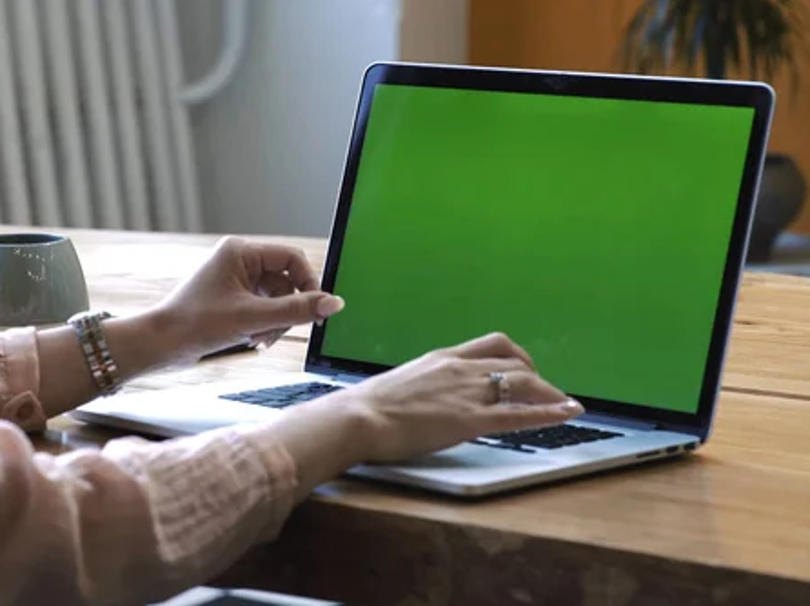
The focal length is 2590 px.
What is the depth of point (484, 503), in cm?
147.9
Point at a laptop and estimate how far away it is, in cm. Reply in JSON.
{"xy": [527, 260], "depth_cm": 169.0}
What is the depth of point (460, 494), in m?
1.48
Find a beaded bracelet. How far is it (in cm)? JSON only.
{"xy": [97, 351], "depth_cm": 173.0}
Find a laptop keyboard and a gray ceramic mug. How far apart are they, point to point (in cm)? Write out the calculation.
Laptop keyboard: pixel (489, 439), depth ~ 157.6 cm
Gray ceramic mug: pixel (11, 282), depth ~ 182.3 cm
Gap in the image plane ~ 33.0 cm
Depth gap = 182.3 - 157.6 = 24.7 cm
Distance = sqrt(gap in the image plane**2 + depth gap**2) = sqrt(33.0**2 + 24.7**2) = 41.2 cm
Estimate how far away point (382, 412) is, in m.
1.52
